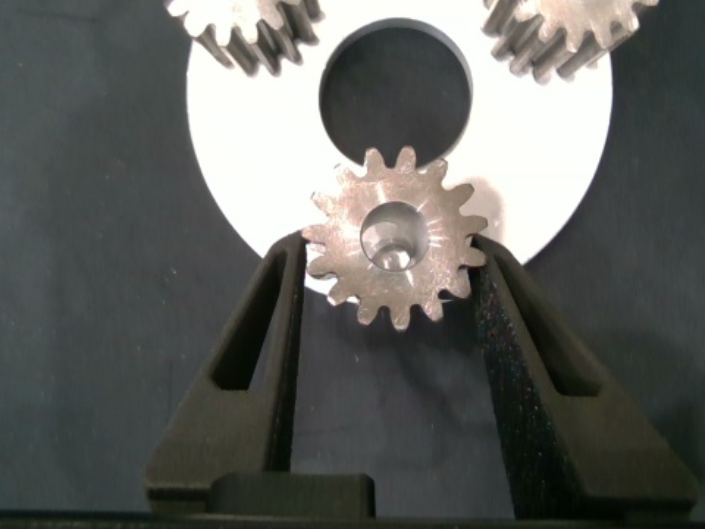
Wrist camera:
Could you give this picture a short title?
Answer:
Gripper Holding a Metal Gear
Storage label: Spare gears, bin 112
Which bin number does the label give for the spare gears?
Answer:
The label says the spare gears go in bin 112.
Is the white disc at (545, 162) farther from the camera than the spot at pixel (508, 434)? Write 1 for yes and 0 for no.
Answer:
1
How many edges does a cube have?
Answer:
Twelve
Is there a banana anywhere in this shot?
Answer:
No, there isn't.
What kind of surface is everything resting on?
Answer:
A dark, plain, flat surface
